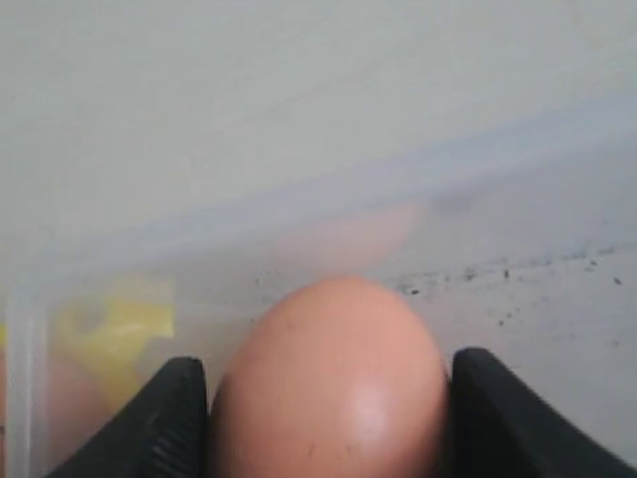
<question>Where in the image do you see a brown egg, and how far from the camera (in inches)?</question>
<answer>(326, 421), 4 inches</answer>
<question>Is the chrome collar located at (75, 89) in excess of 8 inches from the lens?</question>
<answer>no chrome collar in this image</answer>
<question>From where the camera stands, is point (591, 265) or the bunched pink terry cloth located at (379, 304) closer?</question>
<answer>bunched pink terry cloth not found</answer>
